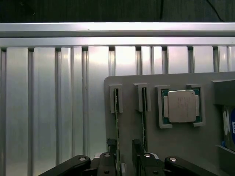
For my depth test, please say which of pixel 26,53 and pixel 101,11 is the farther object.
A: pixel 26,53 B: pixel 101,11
B
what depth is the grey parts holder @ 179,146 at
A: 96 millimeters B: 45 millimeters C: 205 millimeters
C
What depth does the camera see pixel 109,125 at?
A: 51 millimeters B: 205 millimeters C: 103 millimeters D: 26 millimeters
B
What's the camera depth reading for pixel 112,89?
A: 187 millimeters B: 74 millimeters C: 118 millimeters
A
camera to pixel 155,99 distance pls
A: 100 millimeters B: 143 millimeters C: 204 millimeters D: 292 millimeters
C
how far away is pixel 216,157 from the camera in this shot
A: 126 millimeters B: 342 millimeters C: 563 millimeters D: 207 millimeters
D
